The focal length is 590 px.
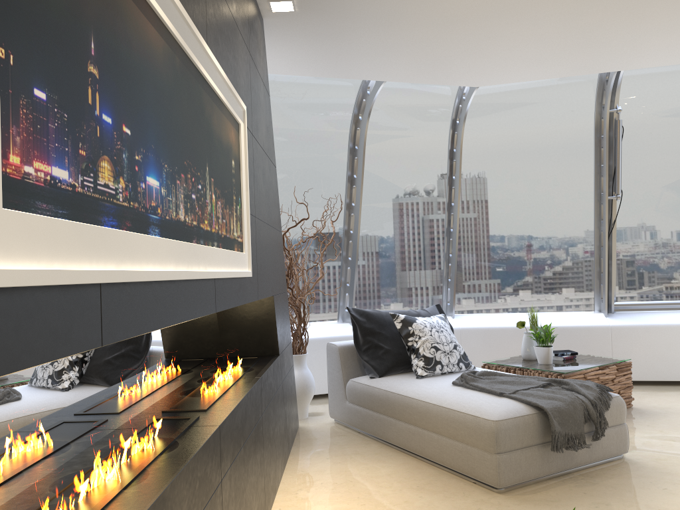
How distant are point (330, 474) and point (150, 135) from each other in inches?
114

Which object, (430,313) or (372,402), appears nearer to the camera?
(372,402)

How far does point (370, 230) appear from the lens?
6486 millimetres

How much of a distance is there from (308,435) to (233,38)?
318 cm

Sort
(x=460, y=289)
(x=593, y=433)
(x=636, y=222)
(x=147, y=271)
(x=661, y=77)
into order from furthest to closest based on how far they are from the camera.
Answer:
(x=460, y=289) → (x=636, y=222) → (x=661, y=77) → (x=593, y=433) → (x=147, y=271)

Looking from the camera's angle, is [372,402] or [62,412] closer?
[62,412]

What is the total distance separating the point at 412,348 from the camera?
184 inches

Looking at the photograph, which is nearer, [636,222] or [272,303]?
[272,303]

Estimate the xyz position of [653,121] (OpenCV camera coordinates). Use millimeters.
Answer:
(3206, -1370, 6030)

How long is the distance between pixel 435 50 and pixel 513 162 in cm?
245

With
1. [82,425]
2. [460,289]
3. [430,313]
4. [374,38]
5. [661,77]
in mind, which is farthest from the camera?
[460,289]

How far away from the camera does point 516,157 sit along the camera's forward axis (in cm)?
642

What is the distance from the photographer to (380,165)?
633cm

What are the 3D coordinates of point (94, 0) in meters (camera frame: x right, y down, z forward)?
(-0.48, -0.50, 1.15)

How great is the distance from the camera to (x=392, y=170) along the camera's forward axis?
21.0 ft

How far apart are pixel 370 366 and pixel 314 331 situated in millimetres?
1535

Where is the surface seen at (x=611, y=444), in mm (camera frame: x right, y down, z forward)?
(1732, 1210, 3759)

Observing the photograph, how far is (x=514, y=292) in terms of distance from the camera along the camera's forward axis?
6.82m

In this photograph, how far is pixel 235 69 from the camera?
8.79 feet

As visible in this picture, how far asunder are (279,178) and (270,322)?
2.58 m

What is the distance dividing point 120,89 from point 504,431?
9.36ft

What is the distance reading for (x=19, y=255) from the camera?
84 cm

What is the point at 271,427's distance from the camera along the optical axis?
336 cm
